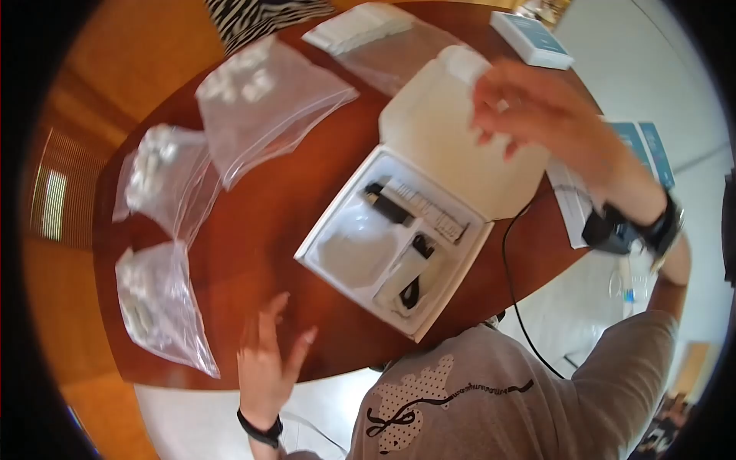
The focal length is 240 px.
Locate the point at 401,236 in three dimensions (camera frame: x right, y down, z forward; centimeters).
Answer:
(2.3, 0.9, 27.3)

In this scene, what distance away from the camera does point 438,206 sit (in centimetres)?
31.3

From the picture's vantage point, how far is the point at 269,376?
0.576 ft

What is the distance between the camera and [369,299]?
263 millimetres

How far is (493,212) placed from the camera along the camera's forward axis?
0.272 metres

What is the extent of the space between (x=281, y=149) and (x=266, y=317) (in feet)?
0.759

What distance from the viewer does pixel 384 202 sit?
314 millimetres

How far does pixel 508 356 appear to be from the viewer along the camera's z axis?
0.180 metres

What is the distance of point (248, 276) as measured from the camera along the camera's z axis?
300mm

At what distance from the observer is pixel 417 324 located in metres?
0.263

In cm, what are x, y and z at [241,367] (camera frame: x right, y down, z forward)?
(-15.0, 14.8, 18.6)

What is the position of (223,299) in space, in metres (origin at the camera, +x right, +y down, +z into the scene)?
(-0.244, 0.108, 0.292)

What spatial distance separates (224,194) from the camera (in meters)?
0.316
